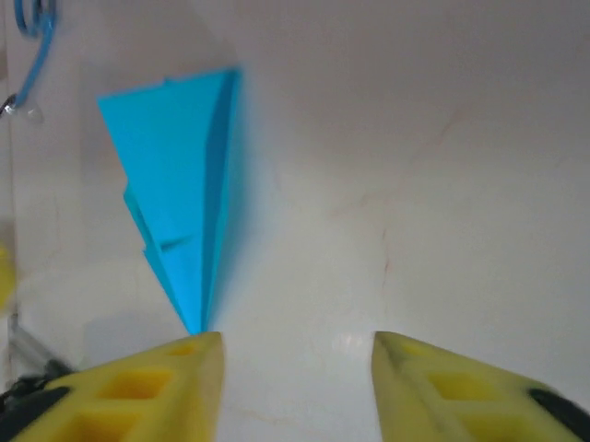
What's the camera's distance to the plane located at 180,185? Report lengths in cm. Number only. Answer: 22.9
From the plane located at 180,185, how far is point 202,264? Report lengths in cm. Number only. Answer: 5.4
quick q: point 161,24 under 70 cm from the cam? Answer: Yes.
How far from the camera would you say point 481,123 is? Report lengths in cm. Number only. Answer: 15.0
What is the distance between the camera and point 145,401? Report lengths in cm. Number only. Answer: 6.1
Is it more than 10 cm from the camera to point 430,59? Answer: Yes.
